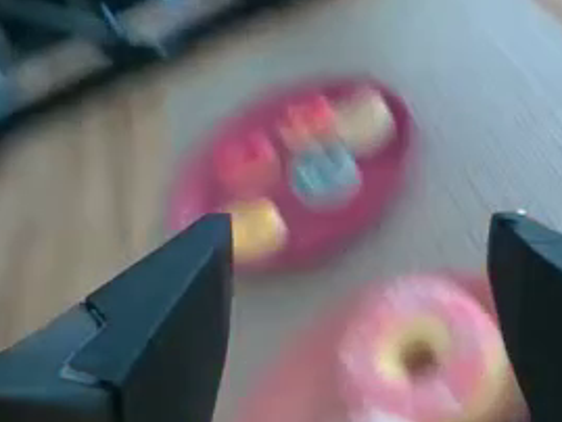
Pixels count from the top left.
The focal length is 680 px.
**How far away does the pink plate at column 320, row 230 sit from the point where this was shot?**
45.7 centimetres

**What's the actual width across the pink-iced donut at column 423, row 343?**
8.1 centimetres

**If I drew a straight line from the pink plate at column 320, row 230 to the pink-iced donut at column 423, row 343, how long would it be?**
14.1 centimetres

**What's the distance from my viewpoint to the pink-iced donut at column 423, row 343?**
33.1 centimetres

